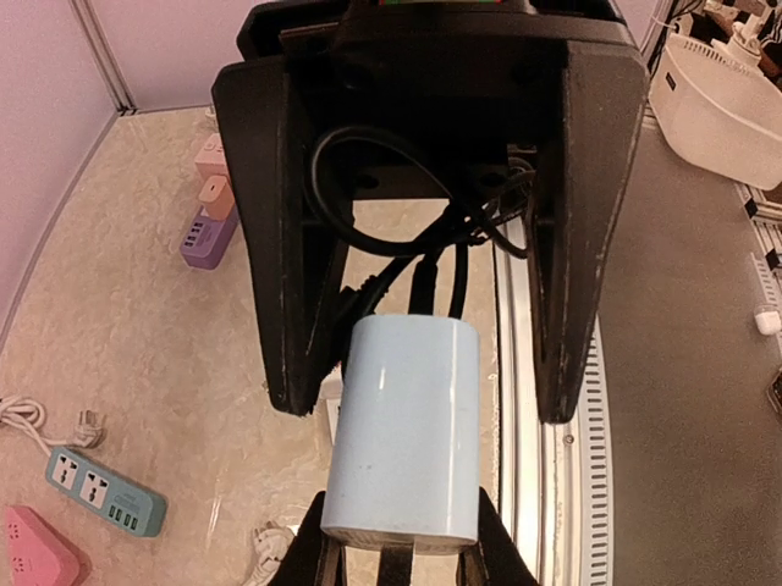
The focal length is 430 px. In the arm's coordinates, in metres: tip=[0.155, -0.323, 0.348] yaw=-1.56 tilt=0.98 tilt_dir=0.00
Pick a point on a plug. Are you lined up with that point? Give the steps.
Plug: pixel (403, 427)
Where the gripper would land if lowered vertically: (397, 507)
Error right in the image ≈ 0.000 m
Error up in the image ≈ 0.013 m
Image right, in the arm's axes = (cos(yaw), sin(yaw)) = (cos(-1.56), sin(-1.56)) = (0.011, -1.000)
Image up, in the arm's axes = (-sin(yaw), cos(yaw)) = (1.000, 0.011)
Move = error right × image right + error up × image up = 0.000 × (0.011, -1.000) + 0.013 × (1.000, 0.011) = (0.013, 0.000) m
Target = tip + move = (0.155, -0.323) + (0.013, 0.000) = (0.168, -0.323) m
Length of the move = √(0.013² + 0.000²) = 0.013 m
Lined up (within 0.02 m)? 0.013 < 0.02, so yes
